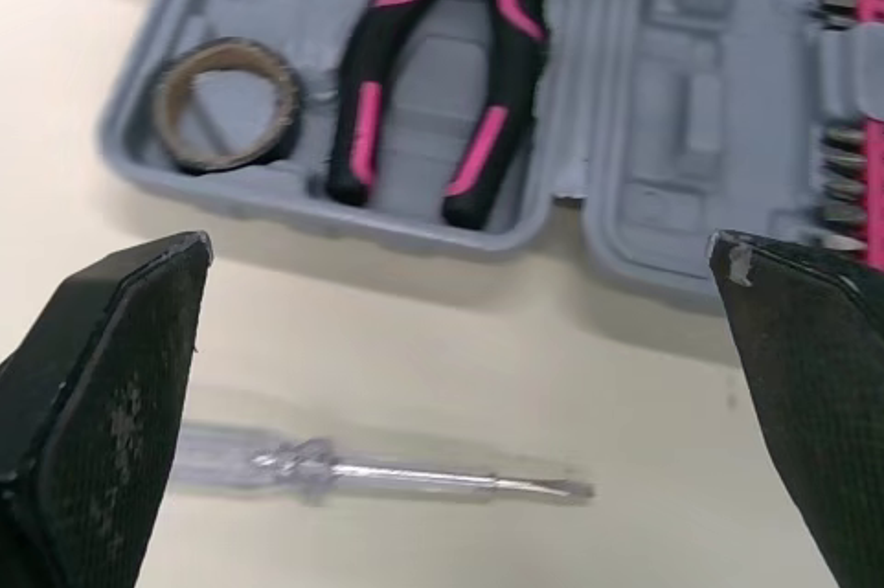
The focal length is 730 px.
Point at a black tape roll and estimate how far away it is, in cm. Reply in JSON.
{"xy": [232, 54], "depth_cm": 20.7}
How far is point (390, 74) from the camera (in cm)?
20.8
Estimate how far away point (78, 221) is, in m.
0.201
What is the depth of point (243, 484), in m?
0.170
